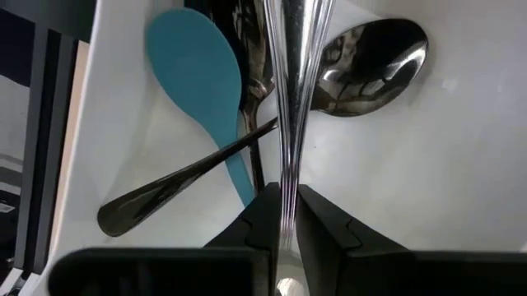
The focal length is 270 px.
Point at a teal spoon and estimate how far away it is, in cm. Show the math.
Position in the image: (191, 54)
Edges: (169, 96), (233, 54)
Apparent size = √((233 − 169)² + (96 − 54)²) = 77 px
Physical size ≈ 3.4 cm
Depth = focal length × physical size ÷ apparent size = 270 × 3.4 ÷ 77 = 11.9 cm
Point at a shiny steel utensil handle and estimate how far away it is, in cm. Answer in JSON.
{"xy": [125, 212], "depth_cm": 12.2}
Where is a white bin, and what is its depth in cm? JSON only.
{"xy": [417, 164], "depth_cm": 15.0}
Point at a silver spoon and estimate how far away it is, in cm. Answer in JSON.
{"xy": [383, 79], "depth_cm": 12.7}
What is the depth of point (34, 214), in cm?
16.8
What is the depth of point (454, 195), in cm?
15.5
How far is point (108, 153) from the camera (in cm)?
11.3
